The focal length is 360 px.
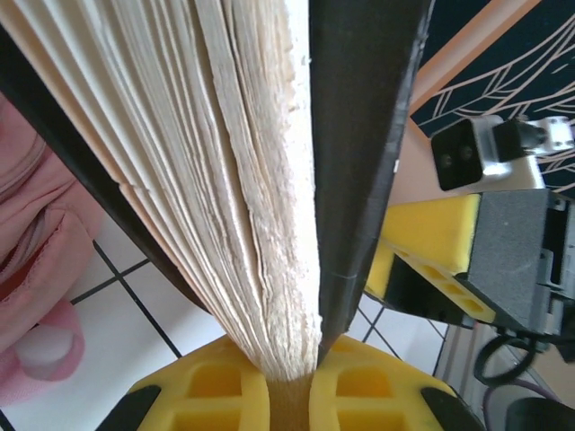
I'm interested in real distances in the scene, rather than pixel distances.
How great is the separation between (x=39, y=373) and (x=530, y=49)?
0.60m

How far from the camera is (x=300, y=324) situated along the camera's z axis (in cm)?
6.4

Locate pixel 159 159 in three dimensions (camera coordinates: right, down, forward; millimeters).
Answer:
(-19, -9, 52)

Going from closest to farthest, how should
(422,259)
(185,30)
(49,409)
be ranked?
(185,30) → (422,259) → (49,409)

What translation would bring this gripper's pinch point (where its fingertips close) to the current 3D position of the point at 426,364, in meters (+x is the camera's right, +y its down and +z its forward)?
(0.172, 0.147, 0.342)

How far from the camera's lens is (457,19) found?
471 millimetres

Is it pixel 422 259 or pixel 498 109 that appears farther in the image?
pixel 498 109

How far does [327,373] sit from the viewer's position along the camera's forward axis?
6.9 centimetres

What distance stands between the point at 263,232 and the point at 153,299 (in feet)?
0.83

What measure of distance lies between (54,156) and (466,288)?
10.37 inches

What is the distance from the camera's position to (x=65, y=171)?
0.24 metres

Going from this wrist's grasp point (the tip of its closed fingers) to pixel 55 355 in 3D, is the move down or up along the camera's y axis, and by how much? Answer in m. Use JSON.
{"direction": "down", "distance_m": 0.054}

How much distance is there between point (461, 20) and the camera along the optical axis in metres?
0.47

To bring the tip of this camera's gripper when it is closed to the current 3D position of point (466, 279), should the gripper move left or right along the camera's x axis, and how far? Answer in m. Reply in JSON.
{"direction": "right", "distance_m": 0.067}

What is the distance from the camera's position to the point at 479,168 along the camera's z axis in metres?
0.21

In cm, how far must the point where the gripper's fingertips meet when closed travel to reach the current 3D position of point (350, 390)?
2.6

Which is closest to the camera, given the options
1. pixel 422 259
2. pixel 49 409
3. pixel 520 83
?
pixel 422 259

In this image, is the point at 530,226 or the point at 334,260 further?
the point at 530,226

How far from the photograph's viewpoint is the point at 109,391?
23.2cm

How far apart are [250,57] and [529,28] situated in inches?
21.20

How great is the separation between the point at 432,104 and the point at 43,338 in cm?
53.4

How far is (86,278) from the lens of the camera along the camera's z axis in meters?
0.26

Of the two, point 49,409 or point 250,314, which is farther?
point 49,409

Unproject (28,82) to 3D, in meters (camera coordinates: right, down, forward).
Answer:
(-0.036, -0.019, 0.049)

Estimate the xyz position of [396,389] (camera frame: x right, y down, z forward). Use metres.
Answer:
(0.021, 0.033, 0.067)

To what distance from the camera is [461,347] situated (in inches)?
19.06
